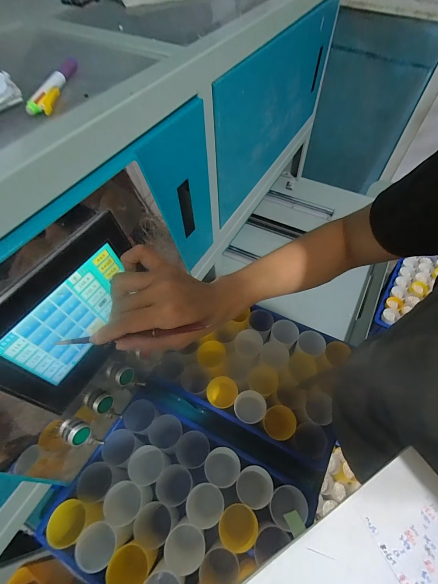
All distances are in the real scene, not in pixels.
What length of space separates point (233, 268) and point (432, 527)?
2.646 feet

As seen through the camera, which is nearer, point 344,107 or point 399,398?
point 399,398

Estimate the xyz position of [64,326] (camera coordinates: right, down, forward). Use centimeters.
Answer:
(-16.8, 4.1, 30.5)

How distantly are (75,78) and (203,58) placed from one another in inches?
6.77

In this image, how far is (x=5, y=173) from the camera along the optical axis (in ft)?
0.872

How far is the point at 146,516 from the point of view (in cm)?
46.5

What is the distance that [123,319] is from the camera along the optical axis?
0.252m

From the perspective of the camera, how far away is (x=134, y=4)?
538 millimetres

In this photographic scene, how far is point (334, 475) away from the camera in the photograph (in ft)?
2.711

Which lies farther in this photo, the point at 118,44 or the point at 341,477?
the point at 341,477

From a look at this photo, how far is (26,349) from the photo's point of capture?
278 mm

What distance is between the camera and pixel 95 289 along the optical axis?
32.7 centimetres

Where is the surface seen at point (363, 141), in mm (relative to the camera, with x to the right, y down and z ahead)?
(661, -669, 1234)

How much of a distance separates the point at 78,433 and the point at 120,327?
7.86 inches

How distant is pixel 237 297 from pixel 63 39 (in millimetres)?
488

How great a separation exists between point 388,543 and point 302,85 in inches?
38.44

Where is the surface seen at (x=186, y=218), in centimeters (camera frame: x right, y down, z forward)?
(-5.7, -13.3, 52.4)

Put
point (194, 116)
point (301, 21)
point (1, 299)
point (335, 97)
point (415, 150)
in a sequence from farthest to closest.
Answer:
point (415, 150), point (335, 97), point (301, 21), point (194, 116), point (1, 299)

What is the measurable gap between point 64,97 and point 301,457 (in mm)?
630

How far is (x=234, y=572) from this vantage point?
409 mm

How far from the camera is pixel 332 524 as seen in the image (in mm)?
167

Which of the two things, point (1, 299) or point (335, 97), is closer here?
point (1, 299)

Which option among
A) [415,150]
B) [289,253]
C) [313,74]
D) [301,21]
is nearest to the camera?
[289,253]
